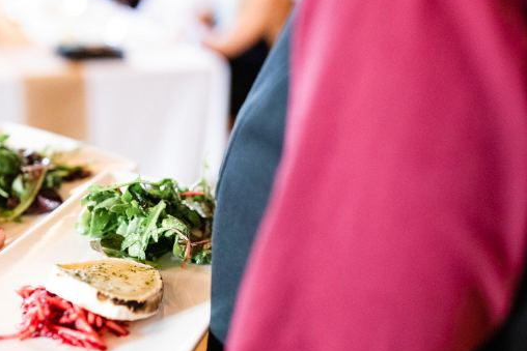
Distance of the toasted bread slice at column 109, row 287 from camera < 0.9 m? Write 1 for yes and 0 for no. 1
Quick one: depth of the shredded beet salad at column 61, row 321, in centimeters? 63.2
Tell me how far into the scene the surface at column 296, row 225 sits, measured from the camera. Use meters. 0.438
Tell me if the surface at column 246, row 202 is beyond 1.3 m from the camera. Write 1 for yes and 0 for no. 0
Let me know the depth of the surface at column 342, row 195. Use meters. 0.428
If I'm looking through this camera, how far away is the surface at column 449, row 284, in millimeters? 423
